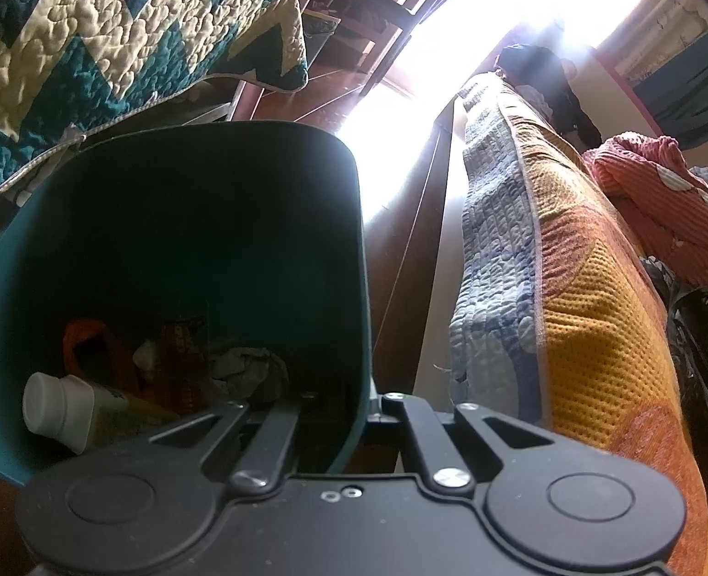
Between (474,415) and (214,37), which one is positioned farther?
(214,37)

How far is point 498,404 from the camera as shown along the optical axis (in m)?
0.202

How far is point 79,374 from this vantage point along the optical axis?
0.575 ft

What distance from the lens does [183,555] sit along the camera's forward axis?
0.033 m

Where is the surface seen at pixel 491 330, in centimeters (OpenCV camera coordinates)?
(10.4, 3.2, 24.4)

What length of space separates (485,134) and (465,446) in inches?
26.72

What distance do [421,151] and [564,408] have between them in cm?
120.0

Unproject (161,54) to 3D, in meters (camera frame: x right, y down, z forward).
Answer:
(-0.226, -0.278, 0.285)

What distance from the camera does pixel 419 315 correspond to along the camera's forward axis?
0.649m

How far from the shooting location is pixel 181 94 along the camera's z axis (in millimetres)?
505

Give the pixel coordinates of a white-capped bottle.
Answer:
(61, 413)

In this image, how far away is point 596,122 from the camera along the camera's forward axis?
123.6 centimetres

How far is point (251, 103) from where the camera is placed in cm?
67.0

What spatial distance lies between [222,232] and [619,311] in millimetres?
268

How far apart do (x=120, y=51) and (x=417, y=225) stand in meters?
0.748

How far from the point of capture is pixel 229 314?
26.1 cm

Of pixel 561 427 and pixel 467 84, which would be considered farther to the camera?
pixel 467 84

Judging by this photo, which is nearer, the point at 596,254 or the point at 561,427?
the point at 561,427
